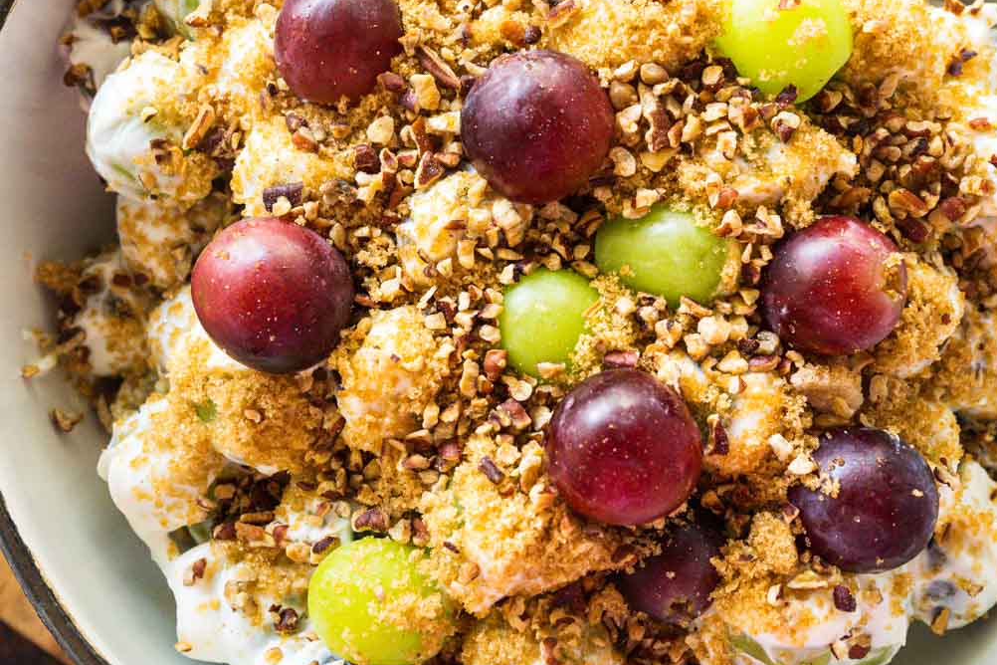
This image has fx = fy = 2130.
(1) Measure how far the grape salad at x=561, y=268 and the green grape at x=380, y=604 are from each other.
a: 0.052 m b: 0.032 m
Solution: a: 0.052 m
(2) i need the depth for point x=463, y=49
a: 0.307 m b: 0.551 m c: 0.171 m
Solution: a: 0.307 m
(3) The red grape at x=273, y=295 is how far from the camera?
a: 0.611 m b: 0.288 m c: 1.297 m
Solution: b: 0.288 m
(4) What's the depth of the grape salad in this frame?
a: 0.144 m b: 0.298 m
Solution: b: 0.298 m
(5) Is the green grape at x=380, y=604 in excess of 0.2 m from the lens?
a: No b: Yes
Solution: b: Yes
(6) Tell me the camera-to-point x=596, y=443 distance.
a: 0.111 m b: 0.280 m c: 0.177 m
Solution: b: 0.280 m
